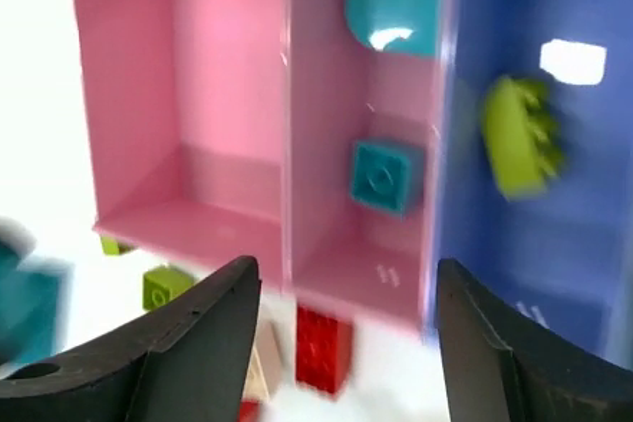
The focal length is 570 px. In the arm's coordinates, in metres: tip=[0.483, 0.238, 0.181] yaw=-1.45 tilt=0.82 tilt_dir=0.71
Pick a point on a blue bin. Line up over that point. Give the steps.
Blue bin: at (570, 218)
Spot straight below the gripper: (499, 190)
Error right in the picture ≈ 0.026 m
Error up in the picture ≈ -0.017 m
Picture right, in the arm's axes = (cos(yaw), sin(yaw)) = (cos(-1.45), sin(-1.45)) = (0.121, -0.993)
Picture up, in the arm's axes = (-sin(yaw), cos(yaw)) = (0.993, 0.121)
Move = error right × picture right + error up × picture up = 0.026 × (0.121, -0.993) + (-0.017) × (0.993, 0.121) = (-0.014, -0.028) m
Goal = tip + move = (0.483, 0.238) + (-0.014, -0.028) = (0.469, 0.210) m
Length of the move = √((-0.014)² + (-0.028)²) = 0.031 m
Lined up to begin with (within 0.02 m)? 0.031 ≥ 0.02, so no
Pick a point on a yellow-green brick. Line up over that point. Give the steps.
Yellow-green brick: at (523, 135)
Spot straight below the gripper: (499, 190)
Error right in the picture ≈ 0.010 m
Error up in the picture ≈ 0.025 m
Picture right, in the arm's axes = (cos(yaw), sin(yaw)) = (cos(-1.45), sin(-1.45)) = (0.121, -0.993)
Picture up, in the arm's axes = (-sin(yaw), cos(yaw)) = (0.993, 0.121)
Move = error right × picture right + error up × picture up = 0.010 × (0.121, -0.993) + 0.025 × (0.993, 0.121) = (0.026, -0.007) m
Goal = tip + move = (0.483, 0.238) + (0.026, -0.007) = (0.509, 0.231) m
Length of the move = √(0.026² + (-0.007)²) = 0.027 m
Lined up to begin with (within 0.02 m)? 0.027 ≥ 0.02, so no
